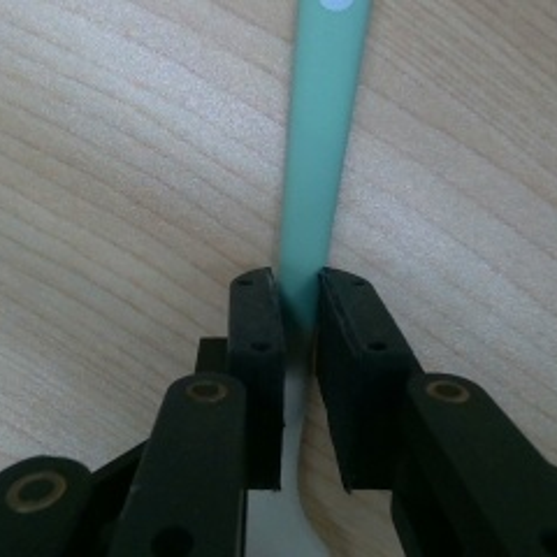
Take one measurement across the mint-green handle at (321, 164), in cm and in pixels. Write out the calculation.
True size ~ 1.2 cm
Endpoints: (285, 158), (342, 168)
Apparent size = sqrt((342 - 285)**2 + (168 - 158)**2) = 58 px
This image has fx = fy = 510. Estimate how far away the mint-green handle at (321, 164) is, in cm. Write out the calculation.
Distance from the camera = focal length * true size / apparent size = 510 * 1.2 / 58 = 10.6 cm
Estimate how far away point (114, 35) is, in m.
0.11
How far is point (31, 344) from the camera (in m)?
0.12
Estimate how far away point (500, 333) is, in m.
0.11
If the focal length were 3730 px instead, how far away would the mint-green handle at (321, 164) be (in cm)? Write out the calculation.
Distance from the camera = focal length * true size / apparent size = 3730 * 1.2 / 58 = 77.2 cm
